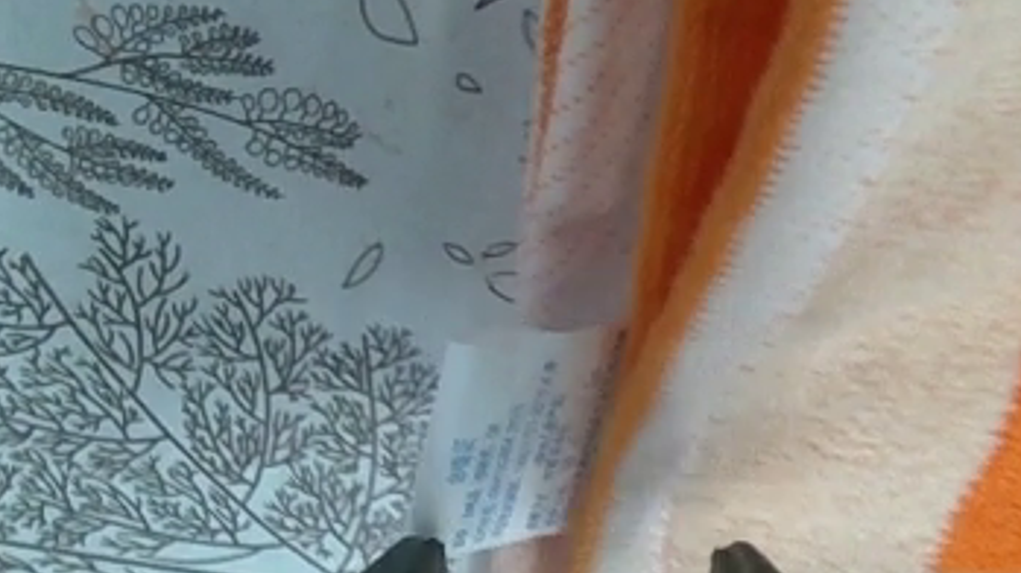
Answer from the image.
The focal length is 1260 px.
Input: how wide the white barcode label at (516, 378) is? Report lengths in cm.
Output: 2.2 cm.
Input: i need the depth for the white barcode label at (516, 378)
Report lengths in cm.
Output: 16.6 cm.
